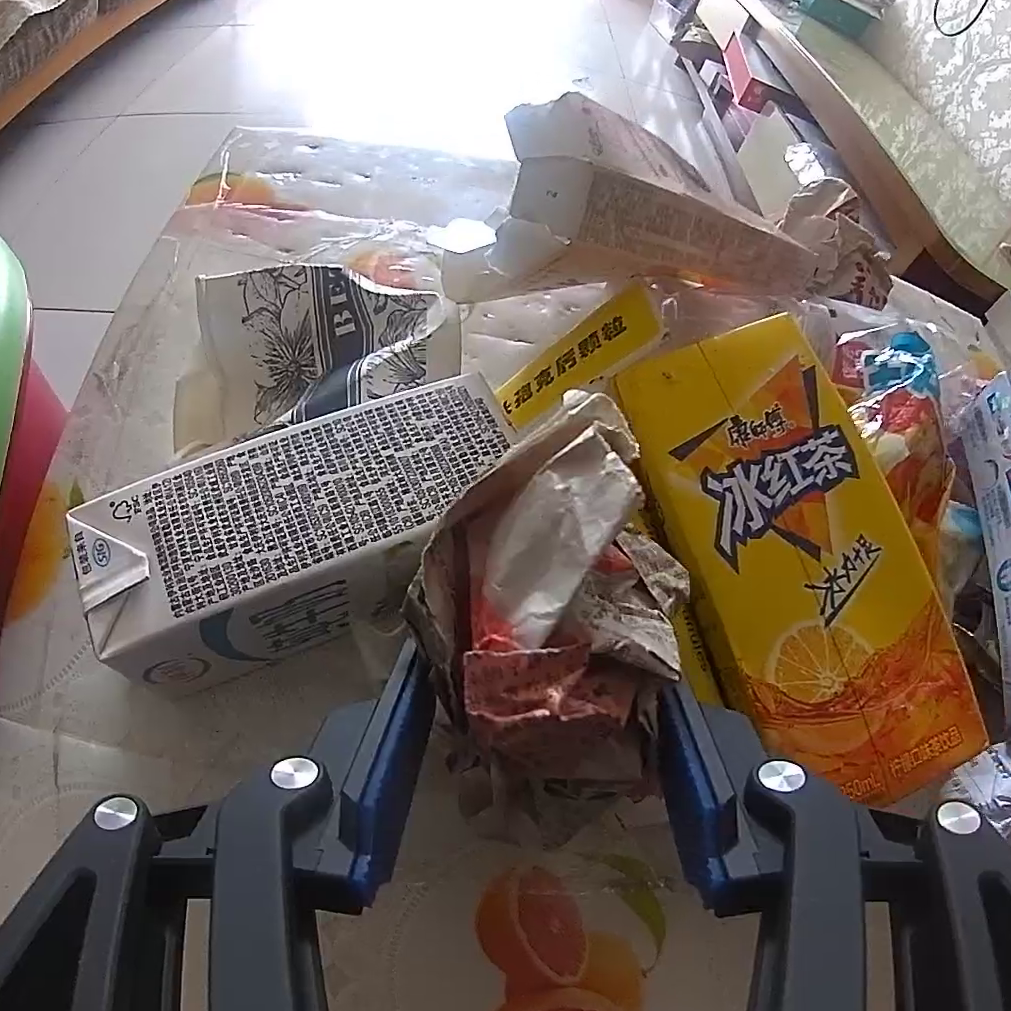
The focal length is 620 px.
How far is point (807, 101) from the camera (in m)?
0.909
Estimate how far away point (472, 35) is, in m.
1.367
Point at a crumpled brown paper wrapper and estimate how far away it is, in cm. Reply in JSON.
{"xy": [554, 624], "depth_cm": 9.2}
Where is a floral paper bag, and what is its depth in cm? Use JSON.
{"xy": [307, 334], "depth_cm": 16.8}
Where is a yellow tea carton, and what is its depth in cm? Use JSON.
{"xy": [808, 535], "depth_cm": 14.1}
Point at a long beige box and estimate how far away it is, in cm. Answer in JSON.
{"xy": [638, 204], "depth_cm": 15.0}
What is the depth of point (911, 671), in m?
0.125
